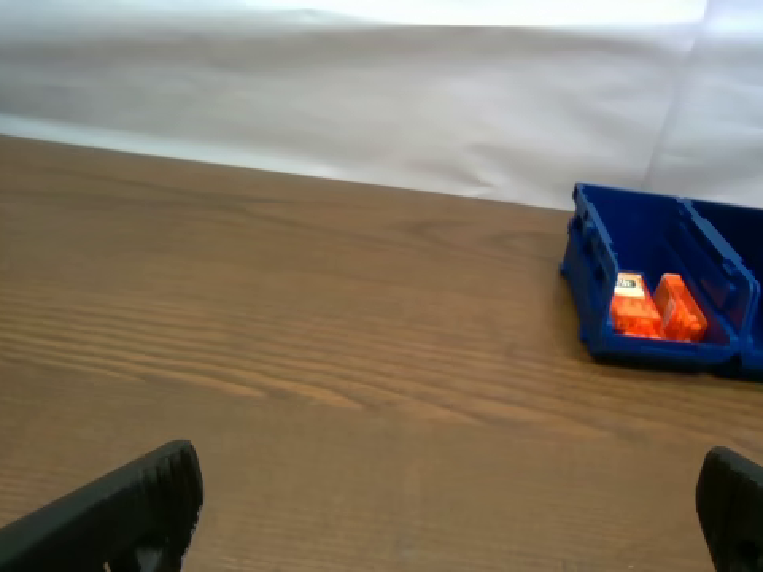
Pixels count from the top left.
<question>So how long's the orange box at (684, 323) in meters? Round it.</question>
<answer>0.05m</answer>
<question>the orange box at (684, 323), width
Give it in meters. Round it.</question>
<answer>0.03m</answer>
